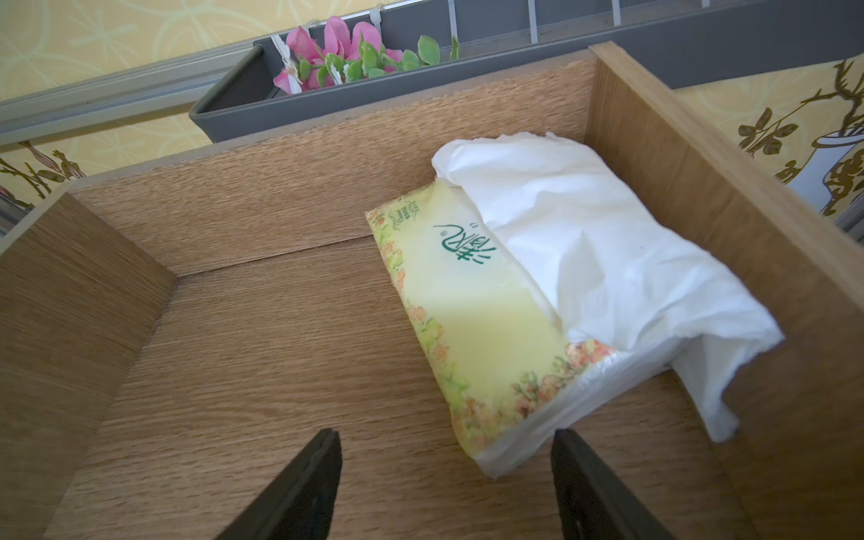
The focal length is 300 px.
Question: Which half of the photo should I crop off to remove the loose white tissue, right or left?
(A) left
(B) right
Answer: (B) right

Question: Do you disagree or agree: the gripper isn't to the left of the loose white tissue in the wrist camera image.
(A) agree
(B) disagree
Answer: (B) disagree

